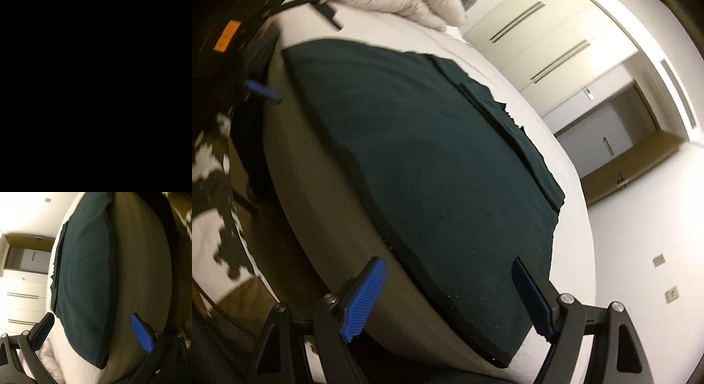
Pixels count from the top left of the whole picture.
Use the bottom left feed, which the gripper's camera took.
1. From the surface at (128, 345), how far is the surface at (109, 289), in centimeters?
Around 9.3 cm, point to point.
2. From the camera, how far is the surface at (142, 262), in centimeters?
I'd say 11.4 cm.
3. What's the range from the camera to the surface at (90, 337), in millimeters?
I'd say 150 mm.
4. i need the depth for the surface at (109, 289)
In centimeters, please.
It's about 13.3 cm away.
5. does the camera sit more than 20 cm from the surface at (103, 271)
no
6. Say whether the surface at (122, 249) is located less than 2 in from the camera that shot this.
no
